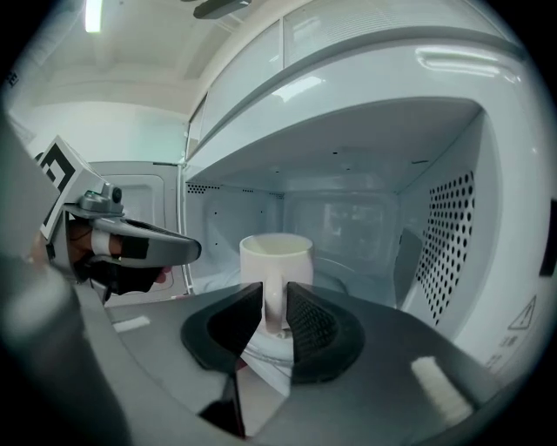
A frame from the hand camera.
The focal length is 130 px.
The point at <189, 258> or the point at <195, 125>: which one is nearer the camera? point at <189, 258>
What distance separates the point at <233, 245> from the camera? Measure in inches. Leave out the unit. 11.1
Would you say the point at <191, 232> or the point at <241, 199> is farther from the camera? point at <241, 199>
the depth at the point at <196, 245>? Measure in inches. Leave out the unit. 5.0
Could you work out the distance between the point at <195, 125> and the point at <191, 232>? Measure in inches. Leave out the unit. 109.8
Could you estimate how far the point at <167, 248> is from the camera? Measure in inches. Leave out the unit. 3.9
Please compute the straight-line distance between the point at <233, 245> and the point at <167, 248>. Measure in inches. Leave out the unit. 7.2
